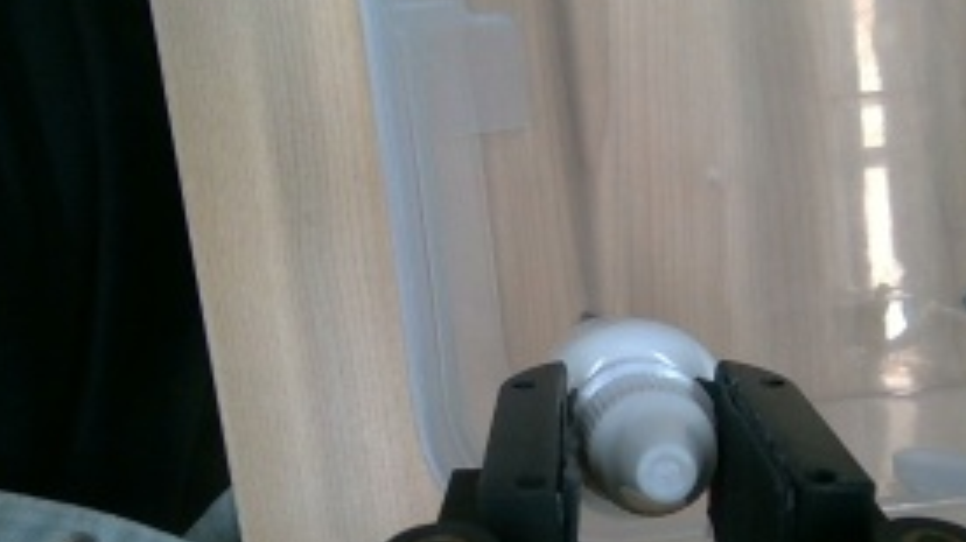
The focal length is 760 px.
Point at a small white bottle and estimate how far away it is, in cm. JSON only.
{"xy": [638, 407], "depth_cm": 9.6}
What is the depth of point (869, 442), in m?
0.237
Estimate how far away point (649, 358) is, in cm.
11.2
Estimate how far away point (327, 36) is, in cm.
21.7
